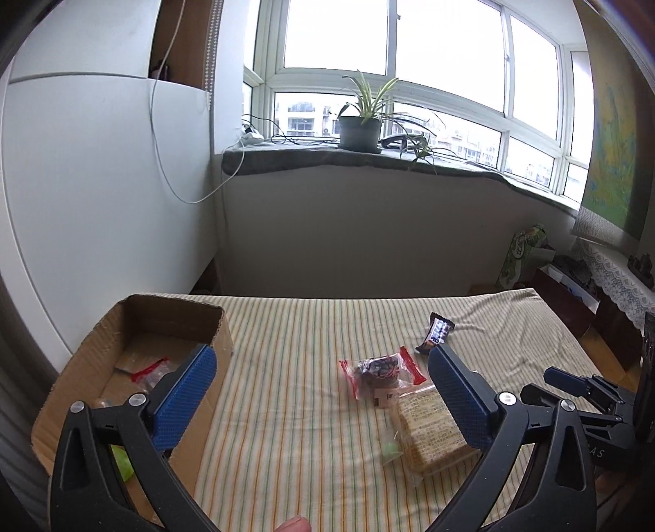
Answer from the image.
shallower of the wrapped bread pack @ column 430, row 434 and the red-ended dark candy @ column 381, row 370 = wrapped bread pack
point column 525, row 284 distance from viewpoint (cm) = 75
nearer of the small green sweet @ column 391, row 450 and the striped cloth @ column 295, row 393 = small green sweet
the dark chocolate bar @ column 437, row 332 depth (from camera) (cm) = 31
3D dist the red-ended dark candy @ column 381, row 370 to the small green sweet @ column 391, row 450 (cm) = 9
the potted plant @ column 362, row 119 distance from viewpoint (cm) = 65
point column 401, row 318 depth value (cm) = 36
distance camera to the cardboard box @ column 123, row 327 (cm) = 26
